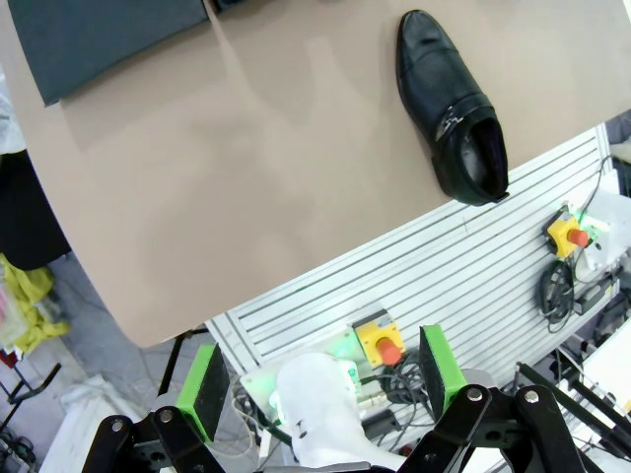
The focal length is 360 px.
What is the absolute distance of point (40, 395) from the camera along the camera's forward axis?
1.359 m

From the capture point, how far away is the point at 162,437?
88 mm

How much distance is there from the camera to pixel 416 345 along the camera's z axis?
0.725 m

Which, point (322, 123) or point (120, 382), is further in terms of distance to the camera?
point (120, 382)

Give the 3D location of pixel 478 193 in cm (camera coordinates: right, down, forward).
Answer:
(19.5, -6.1, 40.7)

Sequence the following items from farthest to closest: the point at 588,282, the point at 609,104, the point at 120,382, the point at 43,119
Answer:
1. the point at 120,382
2. the point at 588,282
3. the point at 609,104
4. the point at 43,119

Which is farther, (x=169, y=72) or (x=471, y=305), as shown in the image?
(x=471, y=305)

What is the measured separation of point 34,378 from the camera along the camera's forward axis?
1.327 m

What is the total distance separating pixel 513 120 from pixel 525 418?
0.529m

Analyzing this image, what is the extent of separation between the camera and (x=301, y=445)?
48.4 centimetres

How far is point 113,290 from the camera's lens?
0.434 m

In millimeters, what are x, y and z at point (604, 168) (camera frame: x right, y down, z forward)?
(752, -198, 714)

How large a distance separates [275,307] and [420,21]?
52.2cm

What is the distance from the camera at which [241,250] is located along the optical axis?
45.7cm

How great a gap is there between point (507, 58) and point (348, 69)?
268 millimetres

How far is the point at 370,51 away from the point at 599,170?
72.5 centimetres

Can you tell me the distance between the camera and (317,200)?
458 mm

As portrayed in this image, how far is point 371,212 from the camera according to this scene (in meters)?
0.477

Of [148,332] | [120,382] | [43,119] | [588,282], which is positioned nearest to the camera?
[43,119]

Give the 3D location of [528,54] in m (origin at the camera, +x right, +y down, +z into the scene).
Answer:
(0.344, -0.311, 0.459)

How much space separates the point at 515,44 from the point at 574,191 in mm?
443

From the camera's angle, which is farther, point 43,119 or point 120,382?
point 120,382

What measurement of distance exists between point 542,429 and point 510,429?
0.037 feet
